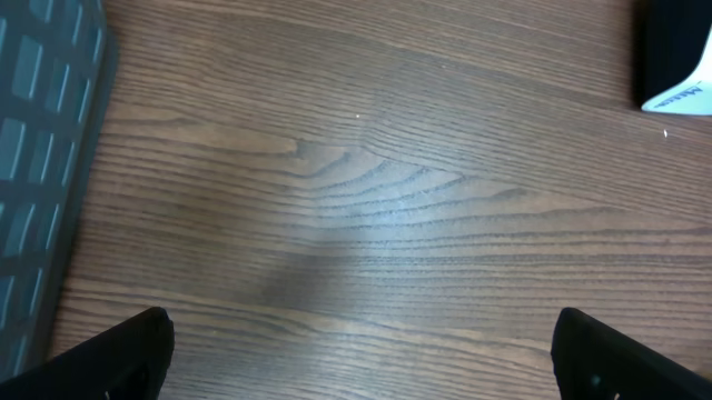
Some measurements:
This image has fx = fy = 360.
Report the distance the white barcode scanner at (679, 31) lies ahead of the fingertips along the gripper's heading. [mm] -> 231 millimeters
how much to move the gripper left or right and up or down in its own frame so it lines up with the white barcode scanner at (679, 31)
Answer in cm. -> 24.4 centimeters right; 6.8 centimeters up
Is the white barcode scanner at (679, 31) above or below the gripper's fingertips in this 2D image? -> above
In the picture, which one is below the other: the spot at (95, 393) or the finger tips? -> the spot at (95, 393)
